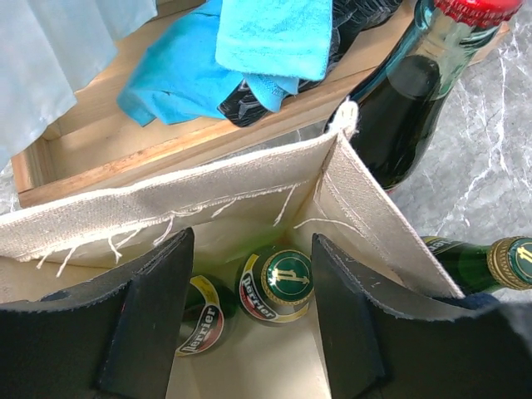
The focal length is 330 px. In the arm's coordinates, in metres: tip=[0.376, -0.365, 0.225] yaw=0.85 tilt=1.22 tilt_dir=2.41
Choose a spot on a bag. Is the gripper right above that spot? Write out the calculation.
Bag: pixel (293, 191)
Spot straight below the gripper: (252, 263)
Offset right in the picture ≈ 0.017 m
Offset up in the picture ≈ 0.016 m
Picture right, in the arm's axes = (cos(yaw), sin(yaw)) = (cos(0.85), sin(0.85)) = (0.660, 0.751)
Picture up, in the arm's axes = (-sin(yaw), cos(yaw)) = (-0.751, 0.660)
Move = offset right * picture right + offset up * picture up = 0.017 * (0.660, 0.751) + 0.016 * (-0.751, 0.660) = (-0.001, 0.023) m
Target = tip + move = (0.376, -0.365) + (-0.001, 0.023) = (0.375, -0.342) m
Distance to move = sqrt((-0.001)^2 + 0.023^2) = 0.023 m
Lined up (within 0.02 m)? 0.023 >= 0.02, so no
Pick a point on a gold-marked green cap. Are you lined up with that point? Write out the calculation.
Gold-marked green cap: pixel (510, 253)
Spot straight below the gripper: (252, 263)
Offset right in the picture ≈ 0.135 m
Offset up in the picture ≈ -0.001 m
Picture right, in the arm's axes = (cos(yaw), sin(yaw)) = (cos(0.85), sin(0.85)) = (0.660, 0.751)
Picture up, in the arm's axes = (-sin(yaw), cos(yaw)) = (-0.751, 0.660)
Move = offset right * picture right + offset up * picture up = 0.135 * (0.660, 0.751) + (-0.001) * (-0.751, 0.660) = (0.090, 0.101) m
Target = tip + move = (0.376, -0.365) + (0.090, 0.101) = (0.466, -0.264) m
Distance to move = sqrt(0.090^2 + 0.101^2) = 0.135 m
Lined up (within 0.02 m)? 0.135 >= 0.02, so no
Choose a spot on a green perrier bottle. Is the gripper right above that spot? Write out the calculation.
Green perrier bottle: pixel (479, 268)
Spot straight below the gripper: (252, 263)
Offset right in the picture ≈ 0.134 m
Offset up in the picture ≈ -0.005 m
Picture right, in the arm's axes = (cos(yaw), sin(yaw)) = (cos(0.85), sin(0.85)) = (0.660, 0.751)
Picture up, in the arm's axes = (-sin(yaw), cos(yaw)) = (-0.751, 0.660)
Move = offset right * picture right + offset up * picture up = 0.134 * (0.660, 0.751) + (-0.005) * (-0.751, 0.660) = (0.092, 0.097) m
Target = tip + move = (0.376, -0.365) + (0.092, 0.097) = (0.468, -0.268) m
Distance to move = sqrt(0.092^2 + 0.097^2) = 0.134 m
Lined up (within 0.02 m)? 0.134 >= 0.02, so no
